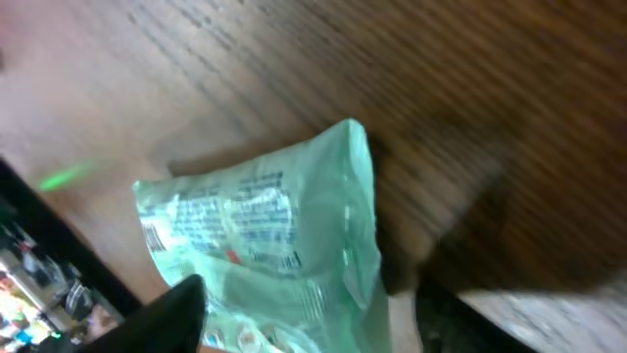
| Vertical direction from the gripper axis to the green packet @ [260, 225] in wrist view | Up. |
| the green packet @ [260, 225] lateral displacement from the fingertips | Left by 1.4 cm. |
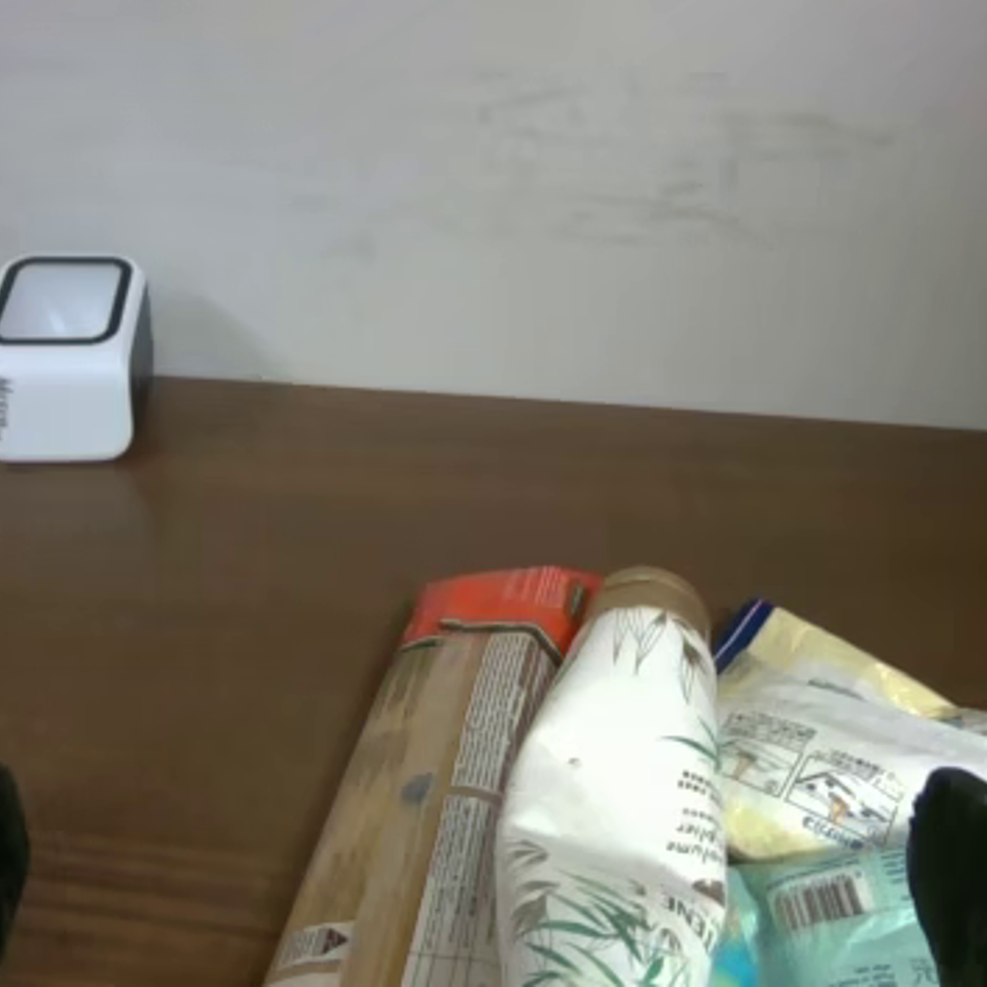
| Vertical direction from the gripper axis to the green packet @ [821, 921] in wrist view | Down. |
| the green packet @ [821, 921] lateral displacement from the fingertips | Right by 9.6 cm. |
